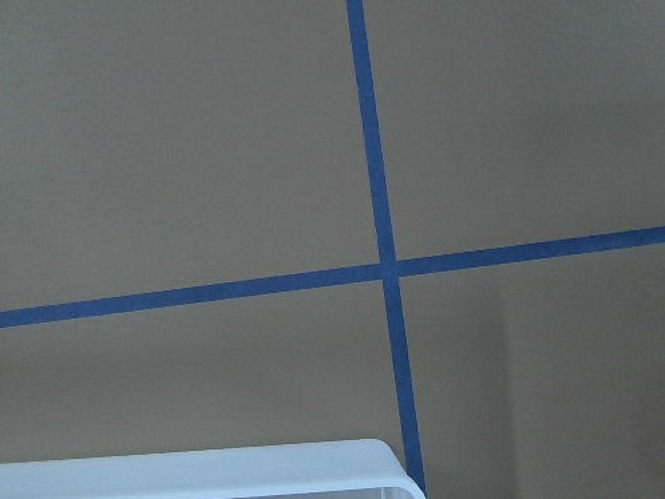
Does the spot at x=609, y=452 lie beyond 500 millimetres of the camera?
No.
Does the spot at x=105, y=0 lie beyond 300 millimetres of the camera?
Yes.
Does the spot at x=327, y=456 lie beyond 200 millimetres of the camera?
Yes.
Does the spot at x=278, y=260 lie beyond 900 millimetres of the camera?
No.
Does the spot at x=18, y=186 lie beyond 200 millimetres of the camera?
Yes.
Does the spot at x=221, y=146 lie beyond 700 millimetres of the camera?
No.
